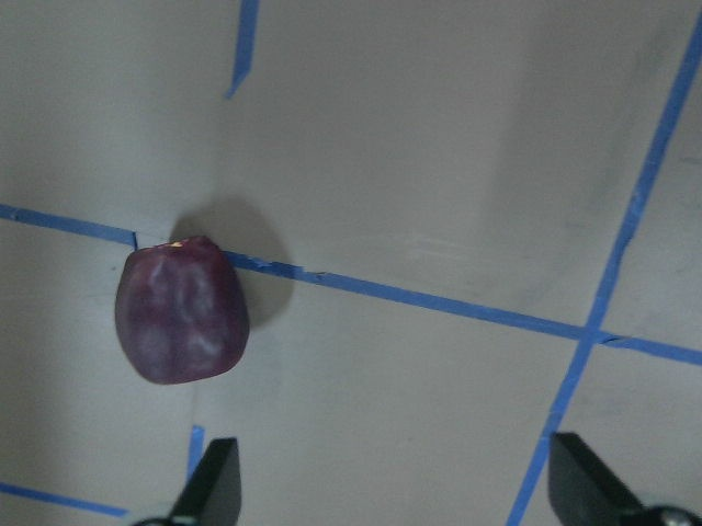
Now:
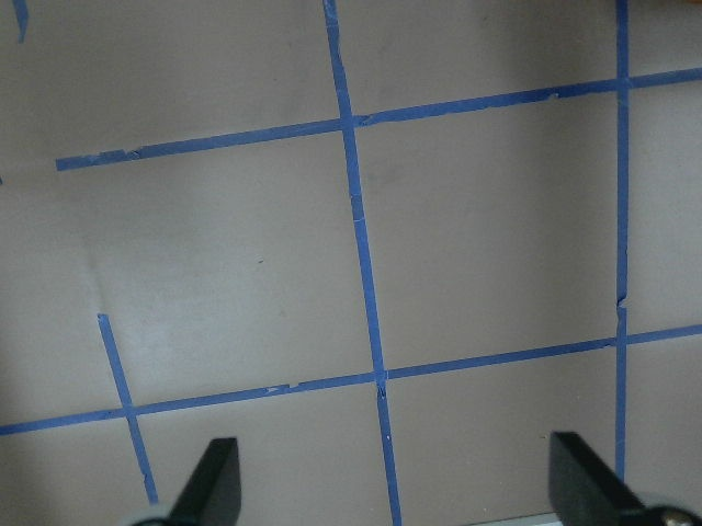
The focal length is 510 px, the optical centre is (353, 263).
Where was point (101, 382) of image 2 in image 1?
[166, 490]
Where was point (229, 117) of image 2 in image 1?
[449, 279]
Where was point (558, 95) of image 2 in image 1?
out of view
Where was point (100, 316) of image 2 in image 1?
[196, 427]
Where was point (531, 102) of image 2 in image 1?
out of view
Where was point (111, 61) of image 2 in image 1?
[334, 164]
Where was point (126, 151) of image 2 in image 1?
[306, 271]
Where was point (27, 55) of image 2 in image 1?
[231, 117]
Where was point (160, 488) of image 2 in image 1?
out of view
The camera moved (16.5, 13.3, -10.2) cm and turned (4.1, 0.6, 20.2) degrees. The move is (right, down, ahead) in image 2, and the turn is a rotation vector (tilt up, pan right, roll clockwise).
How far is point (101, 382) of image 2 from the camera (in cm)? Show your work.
Match in image 1: (166, 490)
Lens distortion: small
With the camera's turn undone = (166, 490) rotated by (-4.1, -0.6, -20.2) degrees = (253, 590)
Shift in y = 590 - 382 = 208 px
Pixels from centre = 590 - 263 = 327 px
Depth = (focal length * move down - pixels from centre * move ahead) / shift = (510 * 13.3 - 327 * (-10.2)) / 208 = (6783 - (-3335.4)) / 208 = 10118.4 / 208 = 48.6 cm
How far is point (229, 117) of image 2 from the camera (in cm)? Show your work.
Match in image 1: (449, 279)
Lens distortion: small
With the camera's turn undone = (449, 279) rotated by (-4.1, -0.6, -20.2) degrees = (450, 282)
Shift in x = 450 - 229 = 221 px
Pixels from centre = 450 - 353 = 97 px
Depth = (focal length * move right - pixels from centre * move ahead) / shift = (510 * 16.5 - 97 * (-10.2)) / 221 = (8415 - (-989.4)) / 221 = 9404.4 / 221 = 42.6 cm
